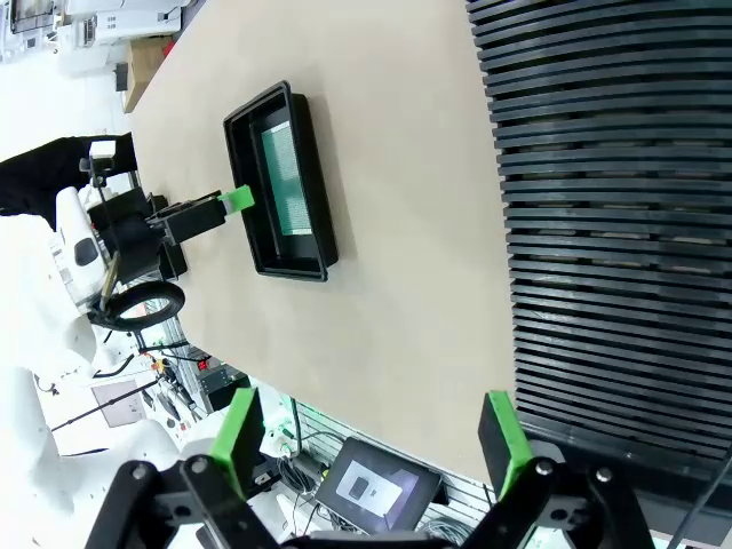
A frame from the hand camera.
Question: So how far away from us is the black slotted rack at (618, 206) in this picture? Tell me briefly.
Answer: The depth of the black slotted rack at (618, 206) is 18.4 cm.

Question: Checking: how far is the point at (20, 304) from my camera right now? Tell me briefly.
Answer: The estimated depth of the point at (20, 304) from the camera is 28.4 cm.

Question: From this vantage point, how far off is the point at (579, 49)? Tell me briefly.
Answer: The camera sees the point at (579, 49) at a depth of 16.4 cm.

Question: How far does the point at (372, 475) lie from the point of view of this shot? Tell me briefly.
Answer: Measured from the camera, the point at (372, 475) is 69.3 cm away.

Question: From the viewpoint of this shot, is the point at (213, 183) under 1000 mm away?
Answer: yes

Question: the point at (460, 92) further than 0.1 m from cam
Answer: yes

